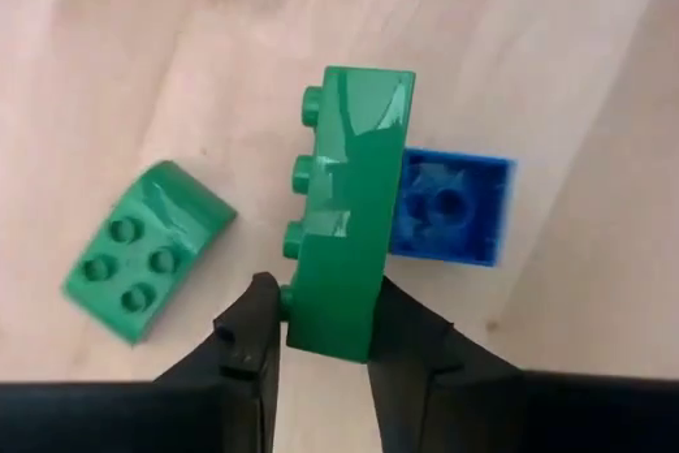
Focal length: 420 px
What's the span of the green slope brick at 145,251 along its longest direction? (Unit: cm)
6 centimetres

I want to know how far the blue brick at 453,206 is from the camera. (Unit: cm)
12 centimetres

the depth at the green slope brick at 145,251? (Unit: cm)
13 centimetres

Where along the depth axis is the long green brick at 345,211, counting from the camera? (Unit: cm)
9 centimetres

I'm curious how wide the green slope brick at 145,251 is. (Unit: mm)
30 millimetres

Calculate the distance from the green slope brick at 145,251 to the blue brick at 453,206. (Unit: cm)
9 centimetres

